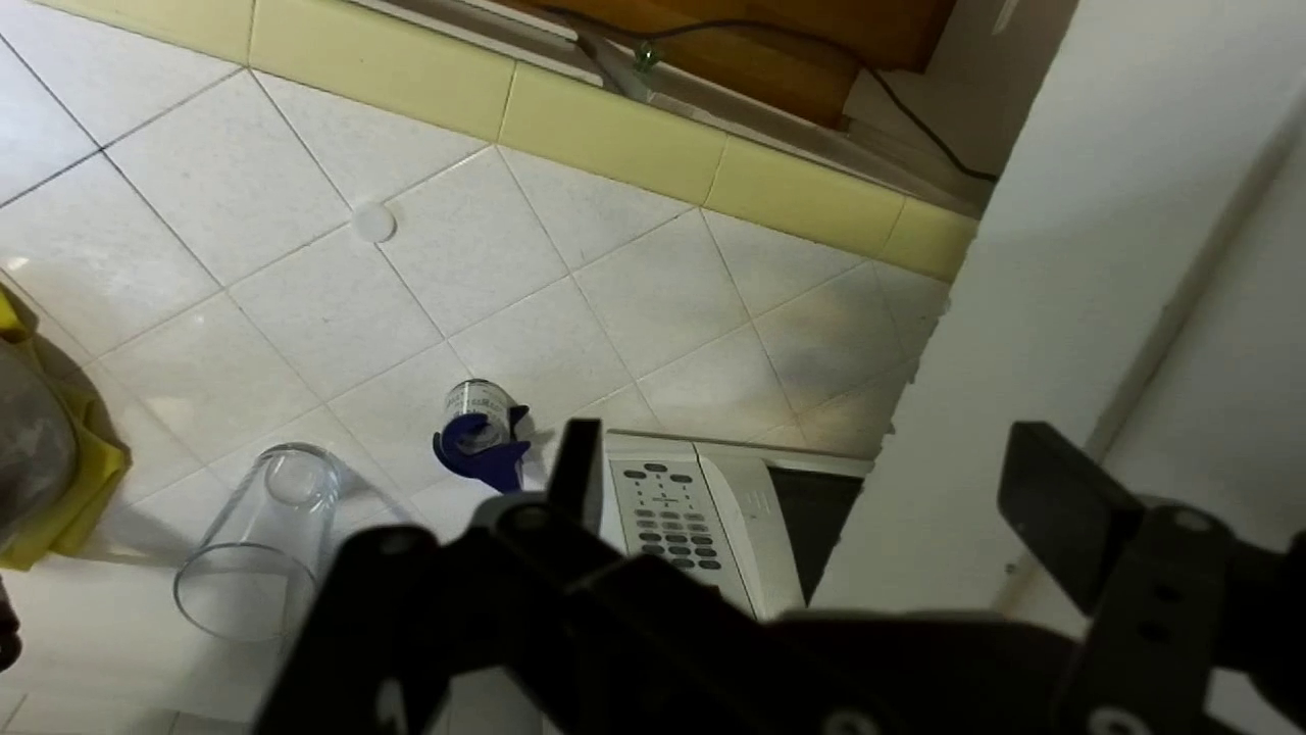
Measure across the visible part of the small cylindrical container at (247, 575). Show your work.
True span ≈ 15.0 cm
Edge pixels: (213, 633), (335, 460)
Span in pixels = √((335 - 213)² + (633 - 460)²) = 212 px
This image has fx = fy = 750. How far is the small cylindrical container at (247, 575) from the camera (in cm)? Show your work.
Distance = focal length × true span / span in pixels = 750 × 15.0 / 212 = 53.1 cm
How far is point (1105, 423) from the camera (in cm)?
17.7
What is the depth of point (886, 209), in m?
0.579
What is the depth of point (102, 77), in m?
0.447
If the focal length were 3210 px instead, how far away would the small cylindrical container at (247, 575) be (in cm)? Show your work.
Distance = focal length × true span / span in pixels = 3210 × 15.0 / 212 = 227.1 cm
